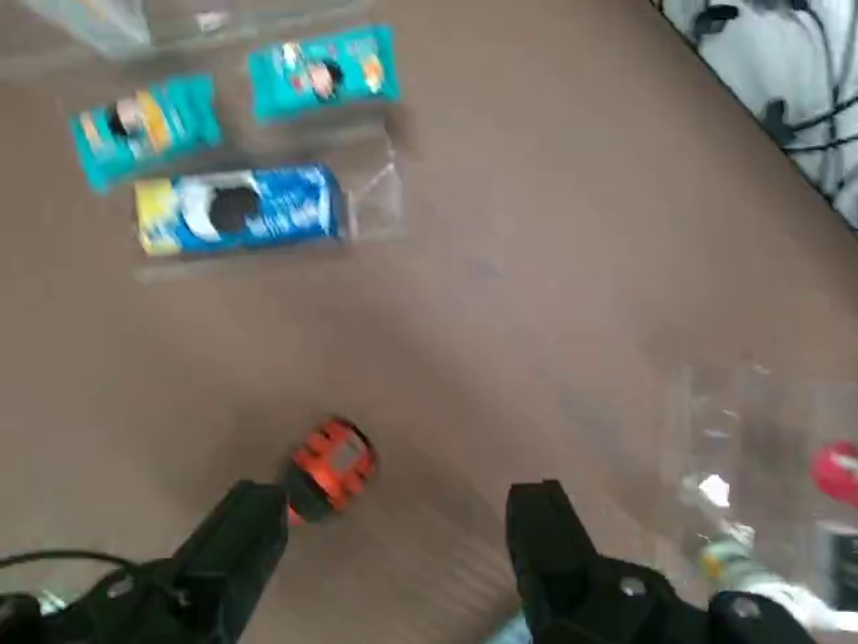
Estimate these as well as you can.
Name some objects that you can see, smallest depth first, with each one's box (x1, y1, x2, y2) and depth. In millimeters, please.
1. blue cookie package: [248, 24, 400, 122]; 415 mm
2. blue cookie package: [70, 75, 223, 193]; 421 mm
3. blue cookie package: [135, 164, 342, 256]; 468 mm
4. orange and black toy: [283, 417, 377, 525]; 511 mm
5. clear plastic container: [135, 119, 405, 282]; 540 mm
6. clear plastic container: [661, 368, 858, 631]; 556 mm

